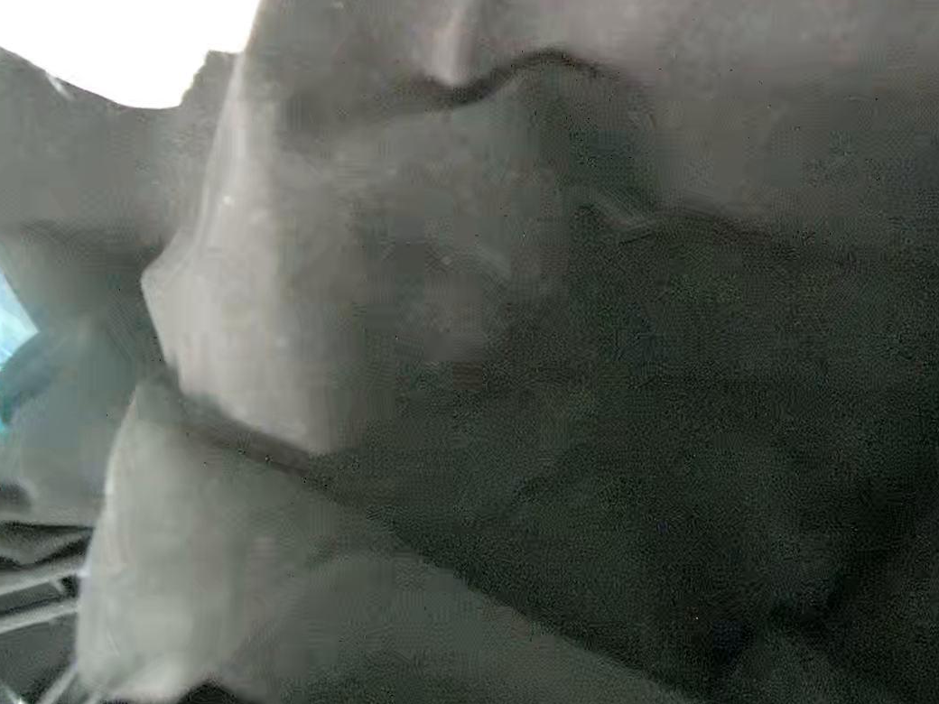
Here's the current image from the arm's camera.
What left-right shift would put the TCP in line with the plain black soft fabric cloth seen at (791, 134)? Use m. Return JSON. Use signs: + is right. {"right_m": 0.028}
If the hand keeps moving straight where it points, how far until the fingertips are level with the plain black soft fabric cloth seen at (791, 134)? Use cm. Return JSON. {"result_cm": 0.7}
